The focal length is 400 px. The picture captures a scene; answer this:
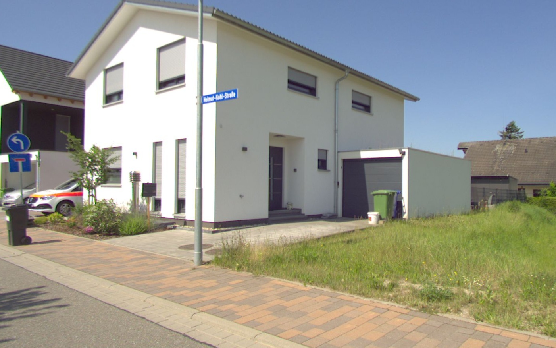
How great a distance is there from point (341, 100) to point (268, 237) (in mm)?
7708

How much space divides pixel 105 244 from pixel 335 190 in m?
8.41

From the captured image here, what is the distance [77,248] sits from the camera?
30.4 feet

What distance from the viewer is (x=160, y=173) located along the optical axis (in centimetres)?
1319

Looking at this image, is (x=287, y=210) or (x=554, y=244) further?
(x=554, y=244)

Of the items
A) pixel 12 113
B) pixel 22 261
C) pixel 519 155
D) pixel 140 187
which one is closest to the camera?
pixel 22 261

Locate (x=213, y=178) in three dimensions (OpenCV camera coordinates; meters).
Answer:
(-1.76, 0.12, 11.07)

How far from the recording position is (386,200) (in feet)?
40.8

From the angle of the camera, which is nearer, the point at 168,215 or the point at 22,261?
the point at 22,261

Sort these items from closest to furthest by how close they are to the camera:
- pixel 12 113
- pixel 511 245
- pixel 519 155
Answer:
1. pixel 511 245
2. pixel 12 113
3. pixel 519 155

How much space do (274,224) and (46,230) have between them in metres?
6.94

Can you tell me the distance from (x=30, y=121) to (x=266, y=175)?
68.3ft

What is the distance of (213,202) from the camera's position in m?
11.1

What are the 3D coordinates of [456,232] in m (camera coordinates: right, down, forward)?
(5.02, 1.61, 10.78)

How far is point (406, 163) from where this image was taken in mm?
13286

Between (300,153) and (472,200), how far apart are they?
974 centimetres

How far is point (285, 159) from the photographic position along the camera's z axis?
567 inches

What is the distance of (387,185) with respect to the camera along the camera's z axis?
13.9 metres

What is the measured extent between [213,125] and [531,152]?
164 ft

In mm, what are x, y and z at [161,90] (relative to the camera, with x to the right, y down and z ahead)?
(-3702, -2584, 12992)

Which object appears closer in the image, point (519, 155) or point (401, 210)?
point (401, 210)

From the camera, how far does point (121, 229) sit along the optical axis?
11.0m

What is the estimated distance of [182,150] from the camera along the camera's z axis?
40.5 feet
